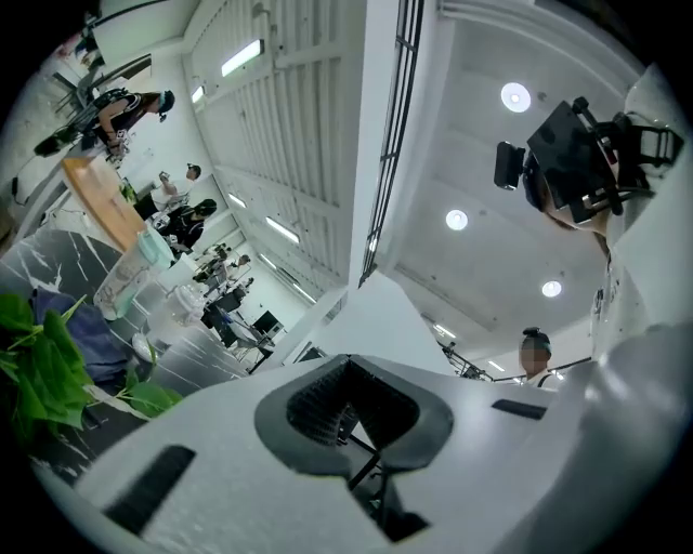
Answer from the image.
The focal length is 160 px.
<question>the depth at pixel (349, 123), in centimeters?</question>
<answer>107</answer>
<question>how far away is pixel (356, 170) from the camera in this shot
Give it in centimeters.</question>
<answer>138</answer>
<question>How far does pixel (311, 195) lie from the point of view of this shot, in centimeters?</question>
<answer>254</answer>
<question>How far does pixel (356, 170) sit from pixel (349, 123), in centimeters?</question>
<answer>42</answer>
